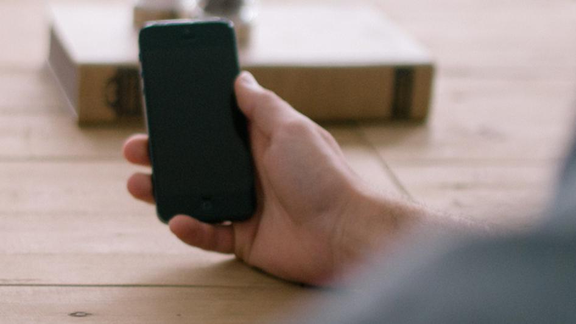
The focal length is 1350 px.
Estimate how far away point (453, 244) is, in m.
0.46
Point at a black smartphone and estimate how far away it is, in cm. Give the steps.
Position in the image: (195, 122)
Endpoints: (181, 21), (212, 222)
Span in pixels = sqrt((212 - 181)^2 + (222 - 21)^2) = 203 px
Physical span: about 12.2 cm
Distance from the camera = focal length * physical span / span in pixels = 1350 * 12.2 / 203 = 81.1 cm
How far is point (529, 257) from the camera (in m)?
0.45
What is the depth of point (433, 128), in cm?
107.6
